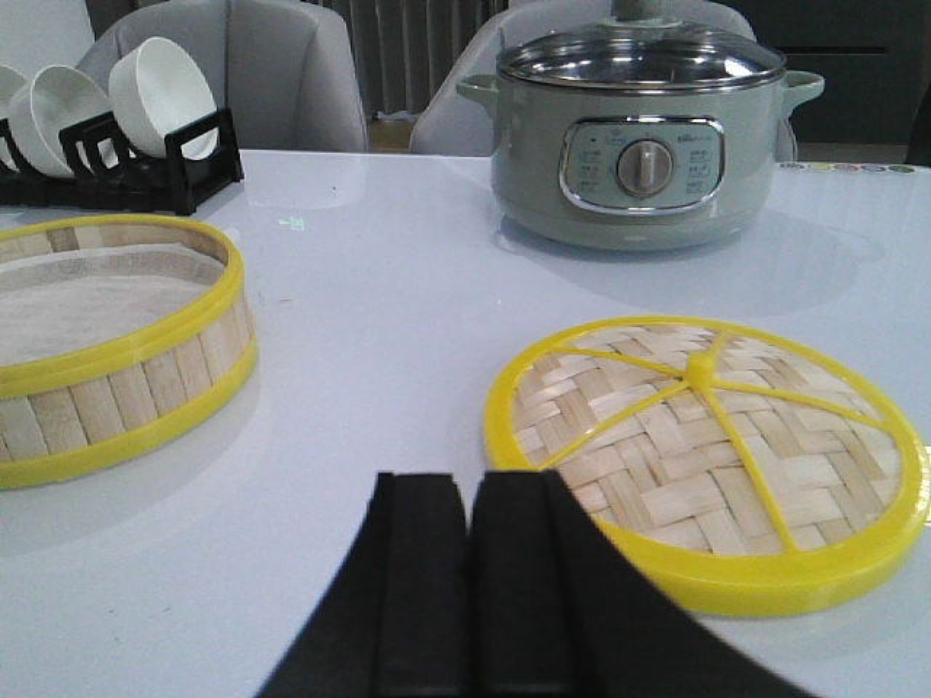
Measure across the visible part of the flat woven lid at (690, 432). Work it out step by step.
Real size ≈ 21.5 cm
Endpoints: (555, 335), (889, 575)
Size in pixels = √((889 − 555)² + (575 − 335)²) = 411 px
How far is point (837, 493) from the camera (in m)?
0.315
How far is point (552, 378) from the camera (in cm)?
39.9
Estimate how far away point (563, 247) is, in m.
0.619
